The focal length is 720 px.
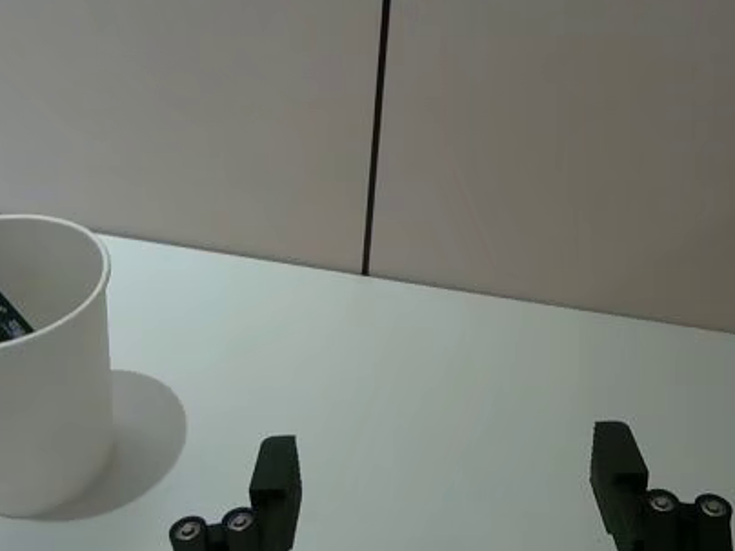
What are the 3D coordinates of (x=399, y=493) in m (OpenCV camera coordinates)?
(0.016, 0.108, 0.361)

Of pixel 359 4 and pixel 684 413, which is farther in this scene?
pixel 684 413

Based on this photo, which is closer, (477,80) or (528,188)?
(477,80)

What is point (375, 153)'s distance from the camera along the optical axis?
0.43m

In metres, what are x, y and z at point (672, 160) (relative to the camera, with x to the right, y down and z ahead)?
(0.175, -0.066, 0.395)

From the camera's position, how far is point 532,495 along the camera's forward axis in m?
0.36

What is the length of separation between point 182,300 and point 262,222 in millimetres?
72

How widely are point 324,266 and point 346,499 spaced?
0.591ft

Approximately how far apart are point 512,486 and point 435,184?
181mm

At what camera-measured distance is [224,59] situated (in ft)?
1.35

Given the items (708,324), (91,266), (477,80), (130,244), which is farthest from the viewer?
(130,244)

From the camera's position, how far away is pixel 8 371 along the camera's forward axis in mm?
274

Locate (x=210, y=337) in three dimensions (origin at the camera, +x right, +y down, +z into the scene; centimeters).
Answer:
(-9.3, 3.6, 43.9)

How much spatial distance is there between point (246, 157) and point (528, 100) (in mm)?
177

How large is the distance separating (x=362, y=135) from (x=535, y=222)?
120 mm

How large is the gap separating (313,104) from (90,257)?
0.16 metres

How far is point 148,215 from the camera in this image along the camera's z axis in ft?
1.63

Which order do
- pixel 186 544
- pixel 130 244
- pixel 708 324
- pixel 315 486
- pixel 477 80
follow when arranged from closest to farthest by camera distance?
pixel 186 544 < pixel 315 486 < pixel 477 80 < pixel 708 324 < pixel 130 244

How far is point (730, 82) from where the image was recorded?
36.0cm

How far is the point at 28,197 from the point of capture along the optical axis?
1.656ft

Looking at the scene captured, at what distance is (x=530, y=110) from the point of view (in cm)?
39.4

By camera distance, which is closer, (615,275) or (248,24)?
(248,24)

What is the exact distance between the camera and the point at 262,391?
1.336 feet
